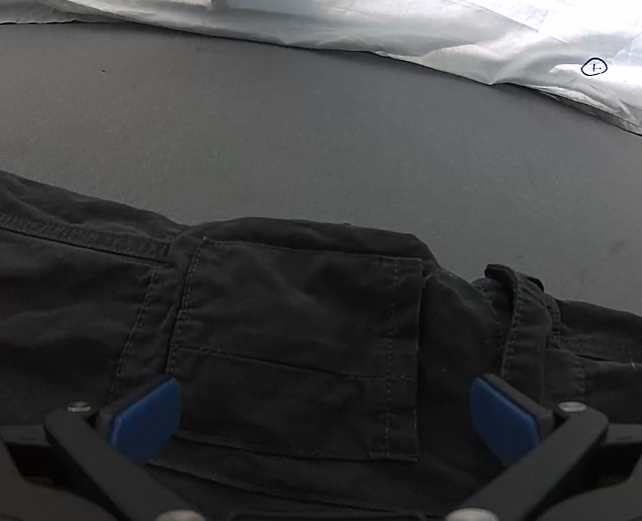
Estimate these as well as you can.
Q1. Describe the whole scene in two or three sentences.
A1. A dark, wrinkled garment with visible seams and a pocket is spread across a plain grey surface. Shiny whitish material runs along the top edge, with a small circled mark on it at the right. Two black gripper arms with blue pads reach in from the bottom corners.

Q2. How much distance separates the camera from pixel (x=125, y=314)? Roughly is fine.
A2. 186 mm.

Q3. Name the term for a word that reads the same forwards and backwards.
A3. A palindrome

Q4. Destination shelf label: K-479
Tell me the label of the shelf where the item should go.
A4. The item should go to shelf K-479.

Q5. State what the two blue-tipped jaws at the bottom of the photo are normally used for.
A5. Gripping and picking up objects

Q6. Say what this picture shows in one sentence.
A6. A dark garment with a stitched patch pocket lies on a grey surface in front of a gripper with blue-tipped jaws.

